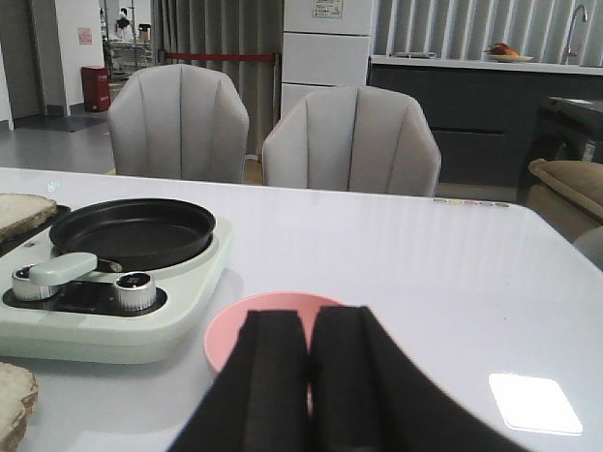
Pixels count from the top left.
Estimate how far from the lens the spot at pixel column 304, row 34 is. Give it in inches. Close to 118.6 inches.
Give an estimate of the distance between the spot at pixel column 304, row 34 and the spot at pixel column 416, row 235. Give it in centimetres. Just about 260.6 centimetres.
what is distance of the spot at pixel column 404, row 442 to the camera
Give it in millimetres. About 67 millimetres.
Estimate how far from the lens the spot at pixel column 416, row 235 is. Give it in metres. I'd estimate 0.721 metres.
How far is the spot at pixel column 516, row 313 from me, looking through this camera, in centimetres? 52.6 centimetres.
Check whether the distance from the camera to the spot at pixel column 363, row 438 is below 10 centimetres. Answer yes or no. Yes.
